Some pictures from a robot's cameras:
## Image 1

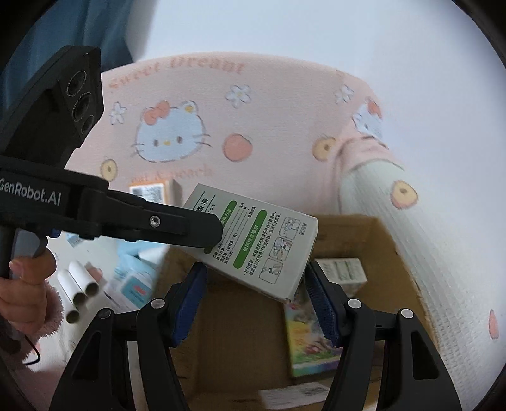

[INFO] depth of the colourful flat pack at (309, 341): 26.0 cm
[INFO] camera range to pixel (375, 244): 25.9 cm
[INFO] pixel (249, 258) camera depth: 11.1 cm
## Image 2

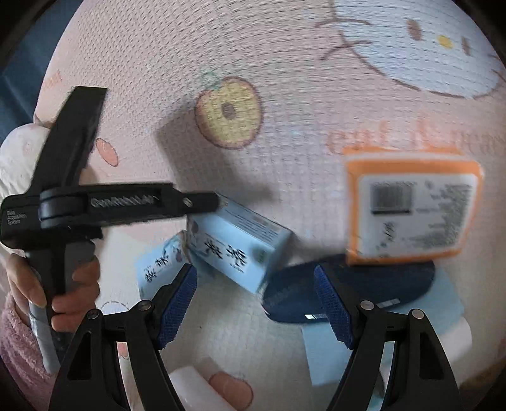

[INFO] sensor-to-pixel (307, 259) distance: 19.9 cm
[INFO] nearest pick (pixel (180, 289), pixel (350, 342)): pixel (350, 342)
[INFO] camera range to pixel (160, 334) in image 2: 6.0 cm
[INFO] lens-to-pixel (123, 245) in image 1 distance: 39.9 cm
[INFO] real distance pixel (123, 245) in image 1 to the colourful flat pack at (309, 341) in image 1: 45.6 cm
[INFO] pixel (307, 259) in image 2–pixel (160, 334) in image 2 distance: 16.9 cm
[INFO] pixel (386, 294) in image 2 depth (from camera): 11.8 cm
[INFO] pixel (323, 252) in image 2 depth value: 19.2 cm
